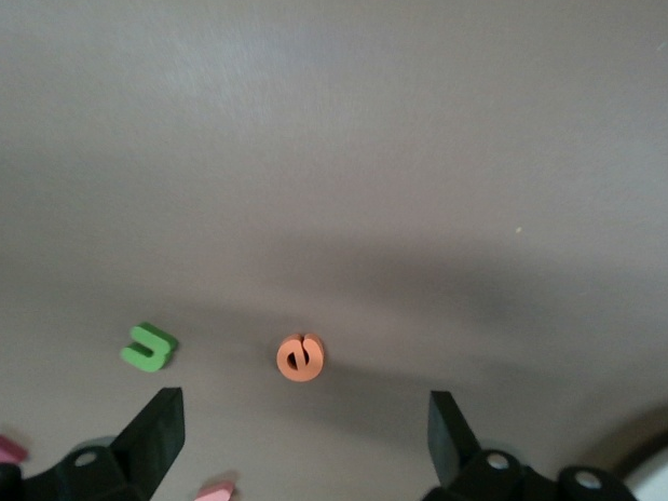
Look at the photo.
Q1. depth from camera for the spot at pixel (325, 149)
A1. Approximately 22 cm.

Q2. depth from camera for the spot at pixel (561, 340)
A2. Approximately 23 cm.

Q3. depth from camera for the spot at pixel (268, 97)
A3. Approximately 21 cm.

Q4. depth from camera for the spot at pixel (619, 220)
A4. Approximately 21 cm.

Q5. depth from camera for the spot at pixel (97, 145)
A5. Approximately 22 cm.

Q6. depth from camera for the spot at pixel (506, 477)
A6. Approximately 10 cm.

